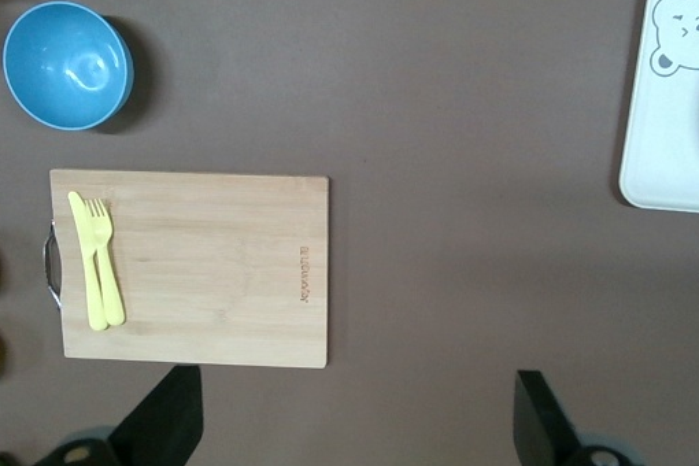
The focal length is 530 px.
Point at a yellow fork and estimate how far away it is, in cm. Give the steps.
Location: (103, 228)
Edge pixels: (96, 199), (117, 323)
Size in the image = √((117 - 96)² + (323 - 199)²) = 126 px
Real size ≈ 15.4 cm
Distance from the camera = focal length · real size / size in the image = 530 · 15.4 / 126 = 64.8 cm
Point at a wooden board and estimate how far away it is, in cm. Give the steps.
Location: (218, 254)
Edge pixels: (62, 264), (326, 272)
Size in the image = √((326 - 62)² + (272 - 264)²) = 264 px
Real size ≈ 32.3 cm
Distance from the camera = focal length · real size / size in the image = 530 · 32.3 / 264 = 64.8 cm
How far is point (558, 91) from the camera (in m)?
0.616
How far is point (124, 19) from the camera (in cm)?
60.6
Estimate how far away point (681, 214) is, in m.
0.636
